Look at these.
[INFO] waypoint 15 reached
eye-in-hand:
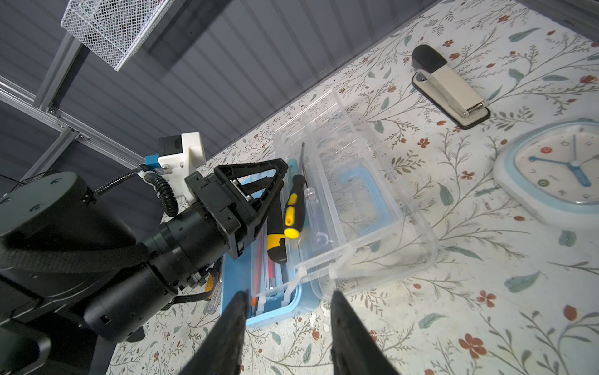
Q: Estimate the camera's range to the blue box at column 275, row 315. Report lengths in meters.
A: 0.27
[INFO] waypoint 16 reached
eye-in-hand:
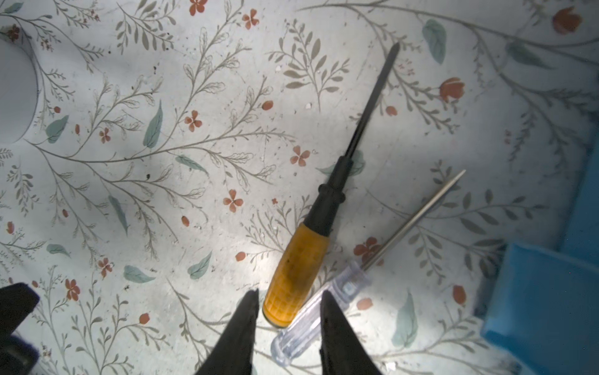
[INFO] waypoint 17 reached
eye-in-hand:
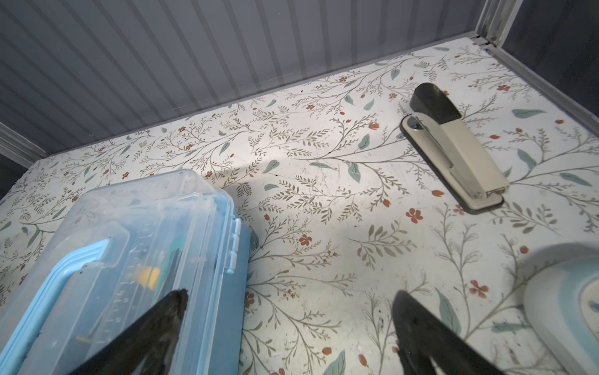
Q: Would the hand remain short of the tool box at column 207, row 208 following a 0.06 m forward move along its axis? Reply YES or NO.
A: YES
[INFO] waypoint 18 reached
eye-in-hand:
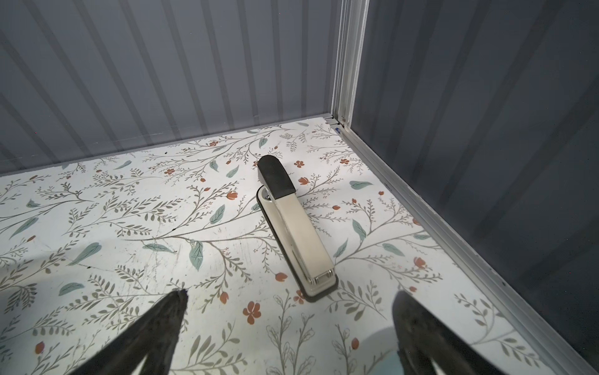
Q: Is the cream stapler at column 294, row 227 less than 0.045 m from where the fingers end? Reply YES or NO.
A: NO
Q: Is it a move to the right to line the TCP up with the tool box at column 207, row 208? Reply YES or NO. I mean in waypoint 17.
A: NO
